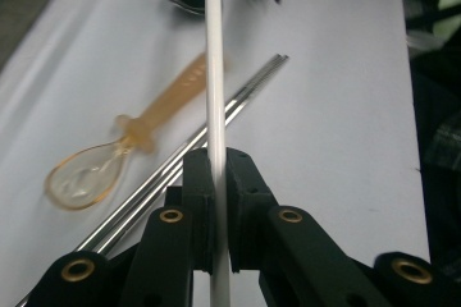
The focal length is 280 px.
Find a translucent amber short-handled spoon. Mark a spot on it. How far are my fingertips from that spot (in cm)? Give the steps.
Where the fingertips would meet: pixel (213, 172), depth ≈ 11.4 cm
Translucent amber short-handled spoon: pixel (82, 178), depth ≈ 14.8 cm
Forward = object depth - fingertip depth = 14.8 - 11.4 = 3.4 cm
Right of the fingertips ≈ -6.7 cm
Down from the fingertips ≈ 0.6 cm
Total distance = √(forward² + right² + down²) = √(3.4² + (-6.7)² + 0.6²) = 7.5 cm
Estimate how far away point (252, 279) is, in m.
0.128
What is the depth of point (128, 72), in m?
0.179
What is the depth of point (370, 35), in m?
0.211
